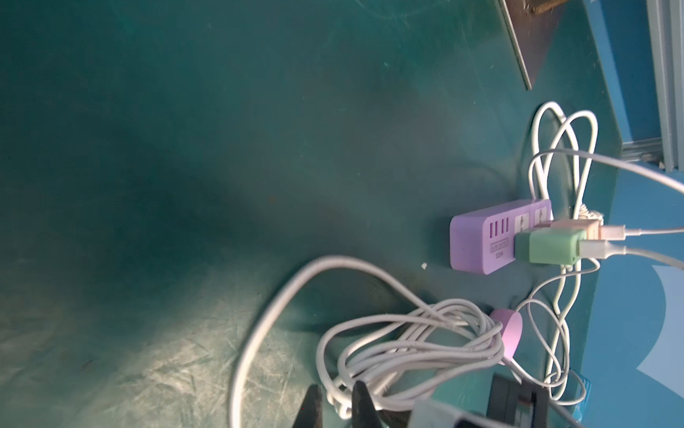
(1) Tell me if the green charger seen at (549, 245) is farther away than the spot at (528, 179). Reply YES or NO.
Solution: NO
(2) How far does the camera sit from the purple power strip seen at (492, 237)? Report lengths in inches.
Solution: 9.2 inches
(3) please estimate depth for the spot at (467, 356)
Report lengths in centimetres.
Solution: 19.1 centimetres
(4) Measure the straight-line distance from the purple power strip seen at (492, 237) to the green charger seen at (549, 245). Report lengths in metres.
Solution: 0.053 metres
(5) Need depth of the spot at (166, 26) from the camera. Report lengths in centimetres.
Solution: 11.9 centimetres
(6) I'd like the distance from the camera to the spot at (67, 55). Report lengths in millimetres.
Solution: 101 millimetres
